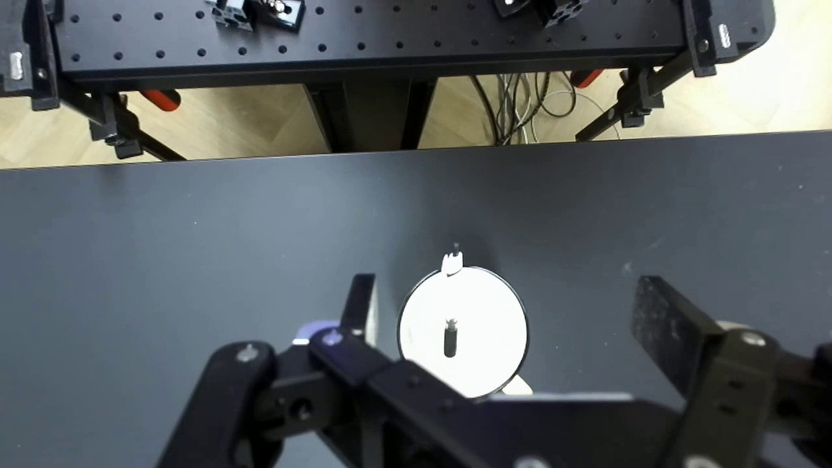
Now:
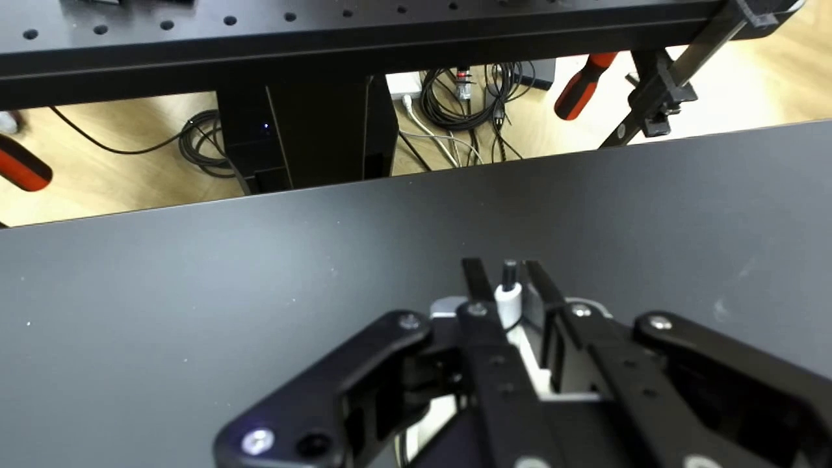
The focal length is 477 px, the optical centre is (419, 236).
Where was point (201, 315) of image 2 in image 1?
[293, 230]
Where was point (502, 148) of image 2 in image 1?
hidden
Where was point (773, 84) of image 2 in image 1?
out of view
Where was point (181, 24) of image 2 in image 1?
[291, 49]
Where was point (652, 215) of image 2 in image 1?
[598, 197]
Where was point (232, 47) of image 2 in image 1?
[322, 65]
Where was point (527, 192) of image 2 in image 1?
[512, 170]
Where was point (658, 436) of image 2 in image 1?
on the gripper
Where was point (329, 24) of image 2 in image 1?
[386, 53]
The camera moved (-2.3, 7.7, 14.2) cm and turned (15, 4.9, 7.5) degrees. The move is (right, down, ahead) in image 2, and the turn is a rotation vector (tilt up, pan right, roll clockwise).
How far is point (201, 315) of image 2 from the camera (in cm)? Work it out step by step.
In image 1: (293, 230)
Lens distortion: small
With the camera's turn undone = (293, 230) rotated by (-15, -4.9, -7.5) degrees = (251, 379)
Parallax in y = 379 − 315 = 64 px
Pixels from centre = 379 − 236 = 143 px
Depth = (focal length × move down − pixels from centre × move ahead) ÷ parallax = (477 × 7.7 − 143 × 14.2) ÷ 64 = (3672.9 − 2030.6) ÷ 64 = 1642.3 ÷ 64 = 25.7 cm
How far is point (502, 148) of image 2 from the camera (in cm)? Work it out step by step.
In image 1: hidden, so can't triangulate
Depth ≈ 125.9 cm
